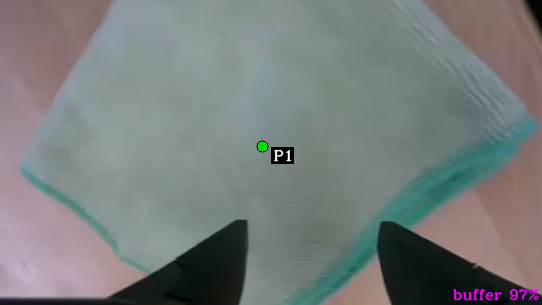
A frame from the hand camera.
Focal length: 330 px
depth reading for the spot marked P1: 17.7 centimetres
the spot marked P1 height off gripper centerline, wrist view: up: 1.2 centimetres
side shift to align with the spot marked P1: left: 2.2 centimetres
